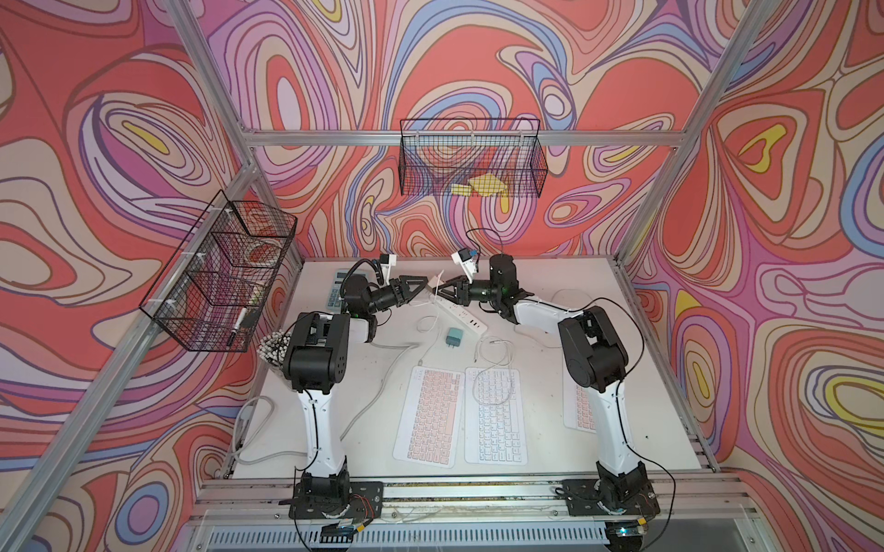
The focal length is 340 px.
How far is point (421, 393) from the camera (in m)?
0.907
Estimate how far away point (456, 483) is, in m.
0.783
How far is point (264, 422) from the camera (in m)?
0.821
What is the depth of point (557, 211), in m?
1.131
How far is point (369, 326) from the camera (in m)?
0.835
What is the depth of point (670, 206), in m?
1.016
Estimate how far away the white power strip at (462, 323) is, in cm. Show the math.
Edges: (439, 323), (485, 323)
Actual span ≈ 14.5 cm
Span in pixels = 485 - 439 = 46 px
Distance = focal length · actual span / span in pixels = 340 · 14.5 / 46 = 107.2 cm
